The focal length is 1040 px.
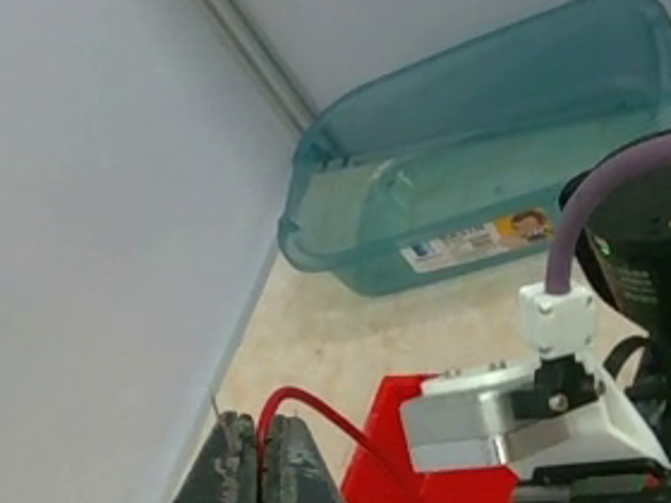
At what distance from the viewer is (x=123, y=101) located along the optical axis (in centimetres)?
98.4

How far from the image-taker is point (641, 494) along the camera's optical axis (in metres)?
0.32

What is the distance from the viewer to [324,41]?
1108 mm

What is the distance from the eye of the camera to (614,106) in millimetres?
970

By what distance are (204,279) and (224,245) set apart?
48 mm

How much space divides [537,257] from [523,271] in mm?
17

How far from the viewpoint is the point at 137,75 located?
1005 mm

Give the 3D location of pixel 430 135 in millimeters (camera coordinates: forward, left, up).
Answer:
(1085, -95, 118)

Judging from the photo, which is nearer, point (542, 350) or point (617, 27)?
point (542, 350)

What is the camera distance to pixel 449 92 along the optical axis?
105.0 centimetres

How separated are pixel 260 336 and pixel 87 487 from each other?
22.9cm

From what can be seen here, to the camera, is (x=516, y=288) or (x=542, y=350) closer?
(x=542, y=350)

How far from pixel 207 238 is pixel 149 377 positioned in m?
0.16

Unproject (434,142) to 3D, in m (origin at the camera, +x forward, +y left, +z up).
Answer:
(1.084, -0.100, 0.111)

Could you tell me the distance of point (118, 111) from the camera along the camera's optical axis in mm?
979

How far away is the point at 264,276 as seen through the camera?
109.0 cm

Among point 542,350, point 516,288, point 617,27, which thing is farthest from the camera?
point 617,27

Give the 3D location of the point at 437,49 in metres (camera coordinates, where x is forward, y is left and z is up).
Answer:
(1.070, -0.100, 0.203)

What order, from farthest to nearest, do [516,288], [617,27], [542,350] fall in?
[617,27] > [516,288] > [542,350]

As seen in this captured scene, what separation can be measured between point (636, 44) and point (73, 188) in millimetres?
513

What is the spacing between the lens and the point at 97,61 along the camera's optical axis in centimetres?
96.3

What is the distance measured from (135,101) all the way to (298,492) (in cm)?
92.2
